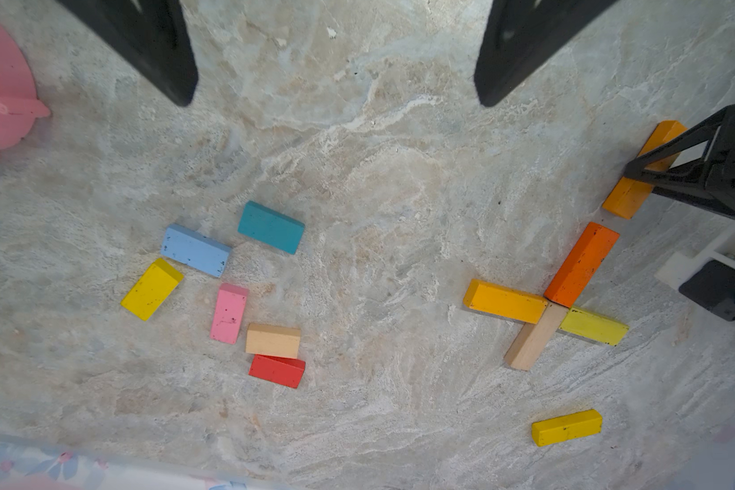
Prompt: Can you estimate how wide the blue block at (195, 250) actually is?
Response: 3.2 cm

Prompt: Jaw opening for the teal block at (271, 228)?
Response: 3.1 cm

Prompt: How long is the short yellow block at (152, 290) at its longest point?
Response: 6.6 cm

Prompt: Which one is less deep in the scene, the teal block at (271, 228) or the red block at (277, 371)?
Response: the teal block

